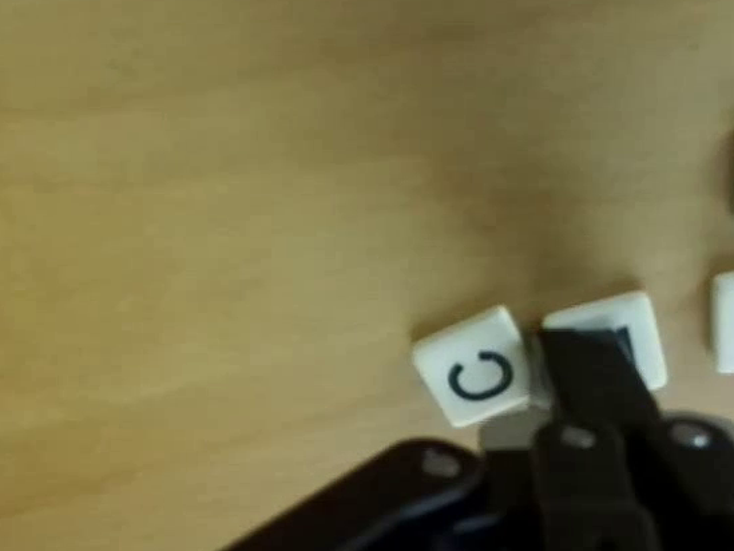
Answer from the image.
Query: If you measured straight from pixel (146, 269) to pixel (436, 252) with a ruler, what would you get?
(A) 10 cm (B) 1 cm (C) 2 cm (D) 5 cm
Result: (D)
Query: Is distance camera to the half-hidden tile at (646, 335) smaller than 9 cm?
(A) No (B) Yes
Result: (A)
Query: Give me the depth of pixel (11, 384).
(A) 18 cm (B) 8 cm (C) 38 cm
Result: (A)
Query: Which lies at the greater depth: pixel (146, 269) or pixel (649, 442)?
(A) pixel (649, 442) (B) pixel (146, 269)
Result: (B)
Query: Estimate the real-world distance between pixel (567, 352) and the half-hidden tile at (646, 335). I need it in cm. Roughly is fine.
Result: 2 cm
Query: How far does pixel (60, 403) lie from the point of view of this shot?
(A) 18 cm (B) 39 cm (C) 174 cm (D) 82 cm
Result: (A)
Query: Give me the depth of pixel (63, 471).
(A) 66 cm (B) 35 cm (C) 19 cm
Result: (C)
Query: Looking at this photo, what's the depth of pixel (436, 252)?
(A) 16 cm (B) 89 cm (C) 51 cm (D) 29 cm
Result: (A)
